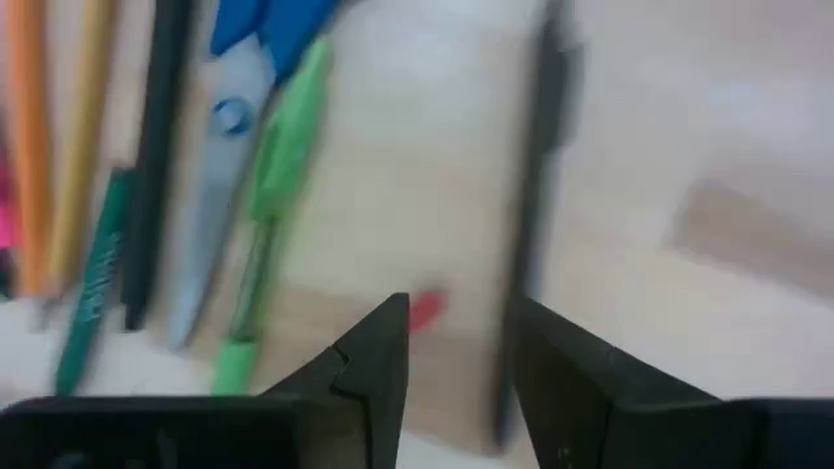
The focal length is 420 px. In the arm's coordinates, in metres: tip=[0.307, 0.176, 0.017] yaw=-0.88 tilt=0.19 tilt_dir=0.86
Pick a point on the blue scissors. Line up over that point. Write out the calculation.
Blue scissors: at (265, 33)
Spot straight below the gripper: (452, 278)
Offset right in the picture ≈ -0.056 m
Offset up in the picture ≈ 0.075 m
Picture right, in the arm's axes = (cos(yaw), sin(yaw)) = (cos(-0.88), sin(-0.88)) = (0.637, -0.771)
Picture up, in the arm's axes = (-sin(yaw), cos(yaw)) = (0.771, 0.637)
Move = offset right × picture right + offset up × picture up = -0.056 × (0.637, -0.771) + 0.075 × (0.771, 0.637) = (0.022, 0.091) m
Goal = tip + move = (0.307, 0.176) + (0.022, 0.091) = (0.329, 0.267) m
Length of the move = √(0.022² + 0.091²) = 0.094 m
Already lined up (within 0.02 m)? 0.094 ≥ 0.02, so no
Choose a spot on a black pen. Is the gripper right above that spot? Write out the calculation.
Black pen: at (140, 267)
Spot straight below the gripper: (452, 278)
Offset right in the picture ≈ -0.102 m
Offset up in the picture ≈ 0.004 m
Picture right, in the arm's axes = (cos(yaw), sin(yaw)) = (cos(-0.88), sin(-0.88)) = (0.637, -0.771)
Picture up, in the arm's axes = (-sin(yaw), cos(yaw)) = (0.771, 0.637)
Move = offset right × picture right + offset up × picture up = -0.102 × (0.637, -0.771) + 0.004 × (0.771, 0.637) = (-0.062, 0.081) m
Goal = tip + move = (0.307, 0.176) + (-0.062, 0.081) = (0.245, 0.257) m
Length of the move = √((-0.062)² + 0.081²) = 0.102 m
Lined up (within 0.02 m)? 0.102 ≥ 0.02, so no
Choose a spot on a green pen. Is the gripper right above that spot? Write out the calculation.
Green pen: at (288, 137)
Spot straight below the gripper: (452, 278)
Offset right in the picture ≈ -0.051 m
Offset up in the picture ≈ 0.045 m
Picture right, in the arm's axes = (cos(yaw), sin(yaw)) = (cos(-0.88), sin(-0.88)) = (0.637, -0.771)
Picture up, in the arm's axes = (-sin(yaw), cos(yaw)) = (0.771, 0.637)
Move = offset right × picture right + offset up × picture up = -0.051 × (0.637, -0.771) + 0.045 × (0.771, 0.637) = (0.002, 0.068) m
Goal = tip + move = (0.307, 0.176) + (0.002, 0.068) = (0.309, 0.244) m
Length of the move = √(0.002² + 0.068²) = 0.068 m
Lined up (within 0.02 m)? 0.068 ≥ 0.02, so no
